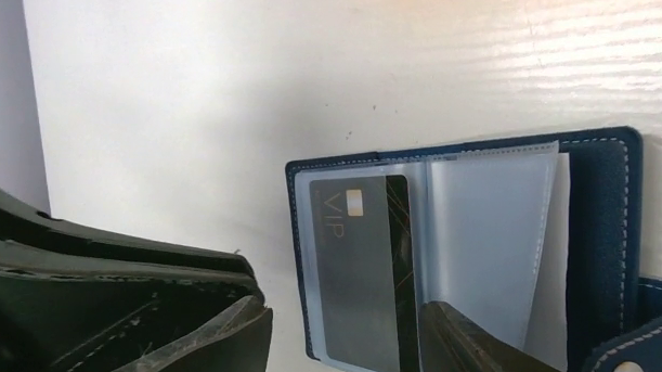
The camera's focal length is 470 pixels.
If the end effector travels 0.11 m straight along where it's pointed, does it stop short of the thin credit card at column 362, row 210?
nope
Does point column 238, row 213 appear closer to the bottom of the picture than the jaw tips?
nope
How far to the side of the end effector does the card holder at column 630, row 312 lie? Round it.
right by 0.08 m
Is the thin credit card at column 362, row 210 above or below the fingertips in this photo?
above
